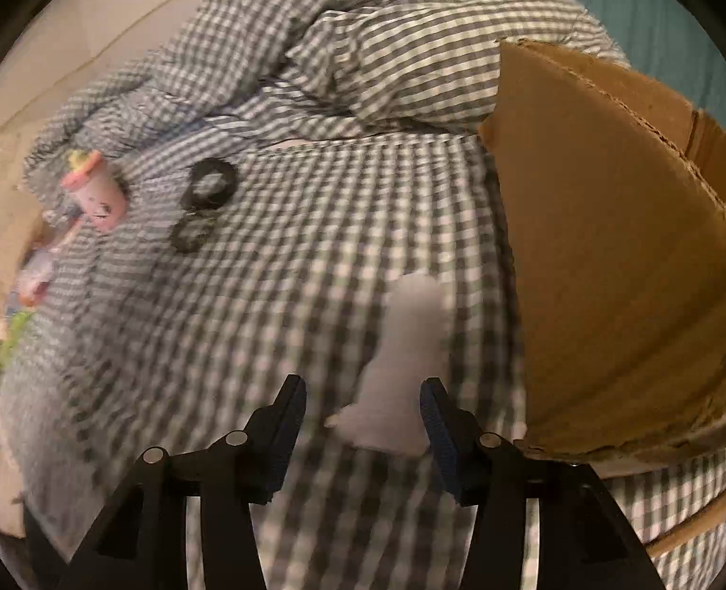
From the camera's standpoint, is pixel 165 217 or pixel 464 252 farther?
pixel 165 217

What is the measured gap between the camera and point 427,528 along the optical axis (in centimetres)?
10.6

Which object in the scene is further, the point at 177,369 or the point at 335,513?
the point at 177,369

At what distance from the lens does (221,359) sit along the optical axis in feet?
0.599

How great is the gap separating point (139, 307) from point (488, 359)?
300mm

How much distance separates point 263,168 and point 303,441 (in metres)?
0.318

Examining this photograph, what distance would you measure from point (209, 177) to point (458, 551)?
1.296 ft

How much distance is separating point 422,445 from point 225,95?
0.464 meters

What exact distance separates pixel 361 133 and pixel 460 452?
0.369 m

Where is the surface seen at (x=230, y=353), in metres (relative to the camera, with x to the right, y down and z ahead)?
(-0.091, 0.039, 0.184)

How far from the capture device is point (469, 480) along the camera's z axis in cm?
6.4

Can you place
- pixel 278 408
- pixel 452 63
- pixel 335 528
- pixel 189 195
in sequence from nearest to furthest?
pixel 278 408
pixel 335 528
pixel 452 63
pixel 189 195

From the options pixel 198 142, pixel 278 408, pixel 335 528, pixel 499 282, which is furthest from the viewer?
pixel 198 142

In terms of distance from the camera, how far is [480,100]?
0.806 feet

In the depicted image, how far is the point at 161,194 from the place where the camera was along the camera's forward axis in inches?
14.43

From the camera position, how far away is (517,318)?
0.164 metres

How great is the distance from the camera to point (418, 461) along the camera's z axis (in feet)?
0.432

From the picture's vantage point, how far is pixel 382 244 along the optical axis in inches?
8.67

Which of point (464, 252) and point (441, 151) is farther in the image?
point (441, 151)

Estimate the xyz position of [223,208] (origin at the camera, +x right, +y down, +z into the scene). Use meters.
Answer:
(-0.156, -0.098, 0.294)

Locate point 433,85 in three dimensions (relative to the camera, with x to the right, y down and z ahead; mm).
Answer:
(75, -225, 249)

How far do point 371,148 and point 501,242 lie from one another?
20.2cm

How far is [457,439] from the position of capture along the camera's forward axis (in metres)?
0.079
